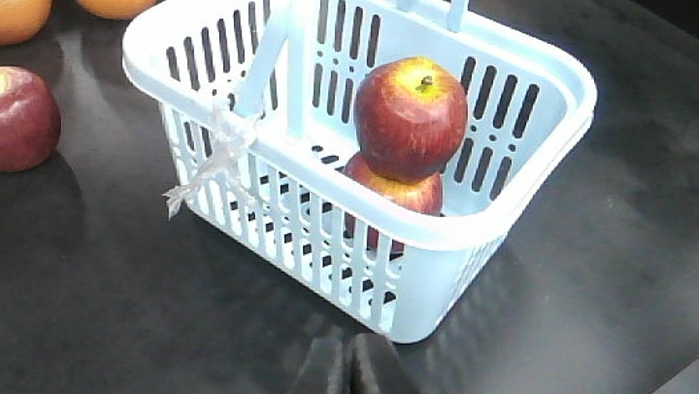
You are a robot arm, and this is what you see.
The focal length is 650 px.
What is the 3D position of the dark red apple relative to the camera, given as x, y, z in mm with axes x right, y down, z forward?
45, -67, 394

